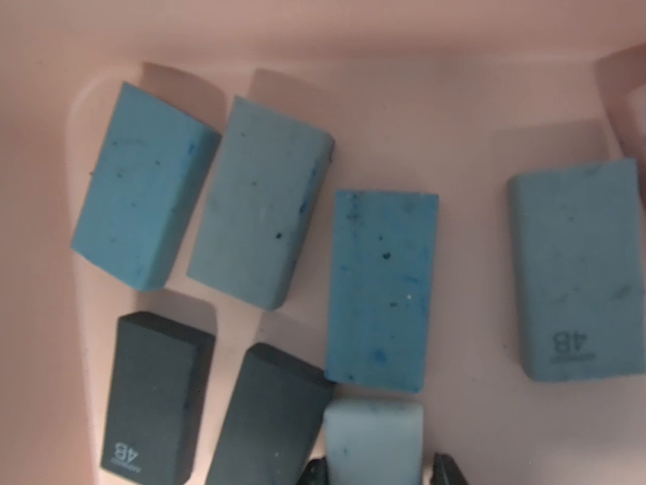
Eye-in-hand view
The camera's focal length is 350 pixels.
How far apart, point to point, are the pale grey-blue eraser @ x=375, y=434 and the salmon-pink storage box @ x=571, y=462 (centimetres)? approx. 5.5 centimetres
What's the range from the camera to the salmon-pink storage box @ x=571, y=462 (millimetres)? approx. 84 millimetres
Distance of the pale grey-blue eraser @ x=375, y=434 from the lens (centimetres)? approx. 8.6 centimetres
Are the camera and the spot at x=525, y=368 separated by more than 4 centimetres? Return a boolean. true
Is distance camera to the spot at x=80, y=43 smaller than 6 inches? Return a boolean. true
